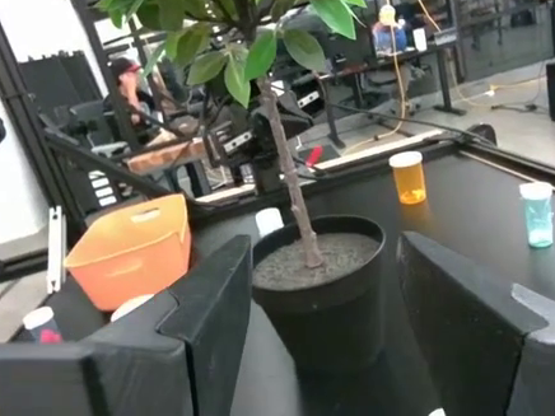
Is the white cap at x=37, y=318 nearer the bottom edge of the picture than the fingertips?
yes
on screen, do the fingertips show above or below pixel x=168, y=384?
above
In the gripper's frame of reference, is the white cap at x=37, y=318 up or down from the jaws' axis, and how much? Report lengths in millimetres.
227 down
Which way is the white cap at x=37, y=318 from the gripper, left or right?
left
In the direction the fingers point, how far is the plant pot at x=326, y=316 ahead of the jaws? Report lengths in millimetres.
140
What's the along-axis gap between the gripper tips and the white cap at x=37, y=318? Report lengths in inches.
10.3
